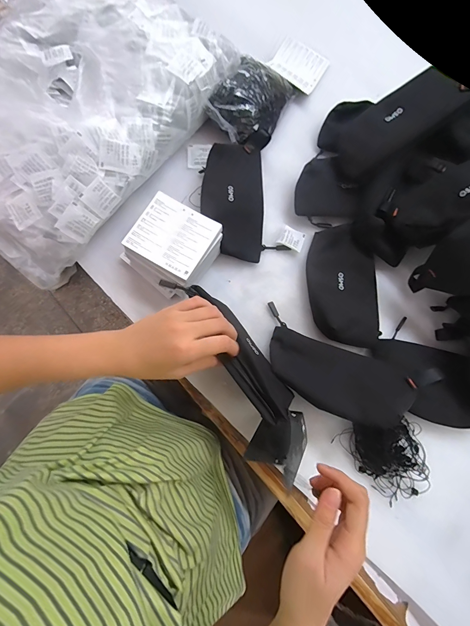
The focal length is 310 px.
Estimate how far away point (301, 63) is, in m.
0.537
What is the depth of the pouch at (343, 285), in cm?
44.4
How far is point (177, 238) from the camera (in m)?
0.398
